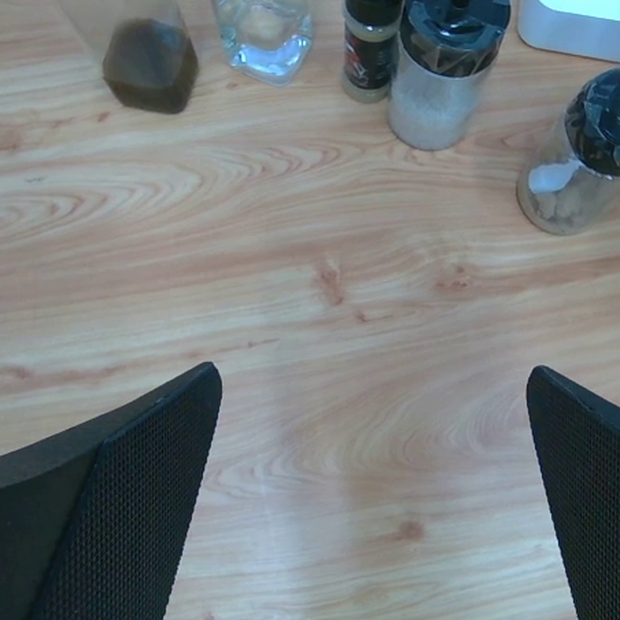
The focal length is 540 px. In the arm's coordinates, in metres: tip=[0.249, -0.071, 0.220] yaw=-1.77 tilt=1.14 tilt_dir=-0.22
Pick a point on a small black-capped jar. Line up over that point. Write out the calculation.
Small black-capped jar: at (372, 7)
Going straight down, the gripper lands at: (358, 425)
Gap right in the image ≈ 0.001 m
Gap up in the image ≈ 0.236 m
Image right, in the arm's axes = (cos(yaw), sin(yaw)) = (cos(-1.77), sin(-1.77)) = (-0.198, -0.980)
Image up, in the arm's axes = (-sin(yaw), cos(yaw)) = (0.980, -0.198)
Move = gap right × image right + gap up × image up = 0.001 × (-0.198, -0.980) + 0.236 × (0.980, -0.198) = (0.231, -0.048) m
Target = tip + move = (0.249, -0.071) + (0.231, -0.048) = (0.480, -0.119) m
Distance to move = √(0.231² + (-0.048)²) = 0.236 m
Lined up to begin with (within 0.02 m)? 0.236 ≥ 0.02, so no
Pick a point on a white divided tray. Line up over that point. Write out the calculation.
White divided tray: at (601, 15)
Going straight down, the gripper lands at: (358, 425)
Gap right in the image ≈ 0.171 m
Gap up in the image ≈ 0.291 m
Image right, in the arm's axes = (cos(yaw), sin(yaw)) = (cos(-1.77), sin(-1.77)) = (-0.198, -0.980)
Image up, in the arm's axes = (-sin(yaw), cos(yaw)) = (0.980, -0.198)
Move = gap right × image right + gap up × image up = 0.171 × (-0.198, -0.980) + 0.291 × (0.980, -0.198) = (0.251, -0.225) m
Target = tip + move = (0.249, -0.071) + (0.251, -0.225) = (0.500, -0.296) m
Distance to move = √(0.251² + (-0.225)²) = 0.337 m
Lined up to begin with (within 0.02 m)? 0.337 ≥ 0.02, so no
